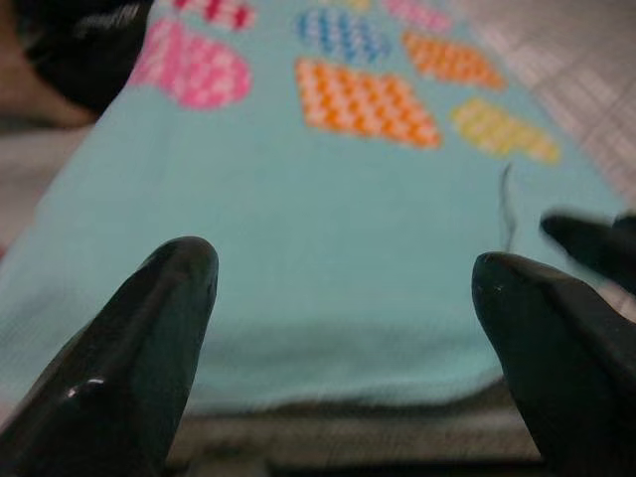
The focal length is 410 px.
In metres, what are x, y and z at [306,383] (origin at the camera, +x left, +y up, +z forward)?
(0.008, -0.076, 0.213)

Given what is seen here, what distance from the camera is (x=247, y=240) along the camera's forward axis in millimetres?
241

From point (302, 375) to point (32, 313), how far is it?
133 mm

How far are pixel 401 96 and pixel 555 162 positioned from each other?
0.578 feet

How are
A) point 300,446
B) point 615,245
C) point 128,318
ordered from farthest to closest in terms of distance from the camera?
point 300,446 > point 615,245 > point 128,318

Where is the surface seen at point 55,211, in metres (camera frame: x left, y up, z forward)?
(0.148, 0.015, 0.222)

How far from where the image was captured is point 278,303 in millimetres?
218

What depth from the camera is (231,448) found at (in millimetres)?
289

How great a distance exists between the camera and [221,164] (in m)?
0.283

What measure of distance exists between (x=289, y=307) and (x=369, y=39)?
44.5 centimetres

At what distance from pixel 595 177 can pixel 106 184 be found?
462 millimetres

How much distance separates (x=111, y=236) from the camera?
21.9 centimetres

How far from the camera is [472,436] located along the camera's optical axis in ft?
1.020

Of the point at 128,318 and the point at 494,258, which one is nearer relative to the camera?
the point at 128,318

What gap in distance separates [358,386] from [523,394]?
6.15 inches

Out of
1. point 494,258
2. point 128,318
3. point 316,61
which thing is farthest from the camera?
point 316,61

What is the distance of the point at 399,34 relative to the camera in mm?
585

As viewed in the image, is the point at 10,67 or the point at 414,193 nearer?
the point at 414,193

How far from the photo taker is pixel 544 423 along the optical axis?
0.073 meters

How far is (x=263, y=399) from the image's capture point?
0.662 feet

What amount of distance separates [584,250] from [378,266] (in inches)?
4.42

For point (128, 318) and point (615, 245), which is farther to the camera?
point (615, 245)

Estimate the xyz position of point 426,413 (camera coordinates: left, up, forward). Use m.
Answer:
(-0.070, -0.117, 0.268)
